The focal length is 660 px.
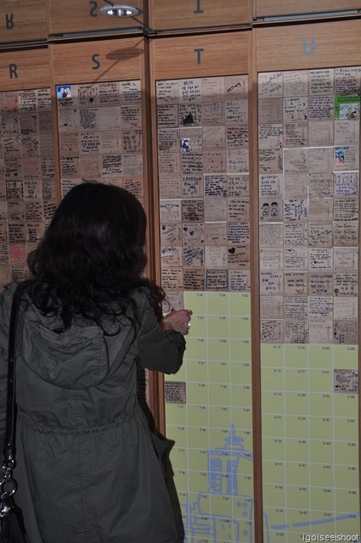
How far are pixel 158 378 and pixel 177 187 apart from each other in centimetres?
92

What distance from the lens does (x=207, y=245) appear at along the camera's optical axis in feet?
10.1

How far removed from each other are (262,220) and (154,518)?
135 cm

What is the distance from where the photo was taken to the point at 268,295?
3.01 m

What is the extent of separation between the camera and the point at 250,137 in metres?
2.95

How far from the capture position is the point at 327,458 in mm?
3033

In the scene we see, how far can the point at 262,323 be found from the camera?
9.95 feet

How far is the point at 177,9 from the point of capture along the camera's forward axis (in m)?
2.94

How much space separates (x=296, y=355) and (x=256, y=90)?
1.20 m

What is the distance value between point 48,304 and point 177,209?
1.10 meters

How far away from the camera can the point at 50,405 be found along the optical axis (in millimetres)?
2188

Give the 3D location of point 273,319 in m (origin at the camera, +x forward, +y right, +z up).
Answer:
(3.02, 0.42, -0.22)

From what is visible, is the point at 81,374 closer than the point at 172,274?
Yes

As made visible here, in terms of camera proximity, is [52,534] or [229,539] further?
[229,539]

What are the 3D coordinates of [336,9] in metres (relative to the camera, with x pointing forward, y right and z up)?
(2.75, 0.65, 1.09)

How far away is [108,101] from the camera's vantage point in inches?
120

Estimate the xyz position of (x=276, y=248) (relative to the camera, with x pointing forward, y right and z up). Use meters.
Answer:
(2.97, 0.43, 0.10)

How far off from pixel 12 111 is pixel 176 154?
33.8 inches

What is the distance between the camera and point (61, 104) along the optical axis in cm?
311

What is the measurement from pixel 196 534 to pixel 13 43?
254cm
